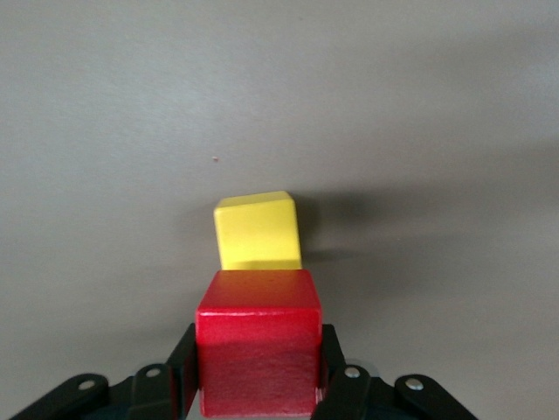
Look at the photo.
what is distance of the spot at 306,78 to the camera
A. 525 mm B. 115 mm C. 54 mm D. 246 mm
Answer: D. 246 mm
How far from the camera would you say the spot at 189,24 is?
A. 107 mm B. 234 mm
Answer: B. 234 mm
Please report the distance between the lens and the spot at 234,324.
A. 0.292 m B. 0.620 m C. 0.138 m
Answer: C. 0.138 m
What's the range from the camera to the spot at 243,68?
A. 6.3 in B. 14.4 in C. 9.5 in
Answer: C. 9.5 in
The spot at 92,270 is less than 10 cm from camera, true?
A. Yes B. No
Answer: B. No
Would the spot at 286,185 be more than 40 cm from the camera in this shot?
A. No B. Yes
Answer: A. No
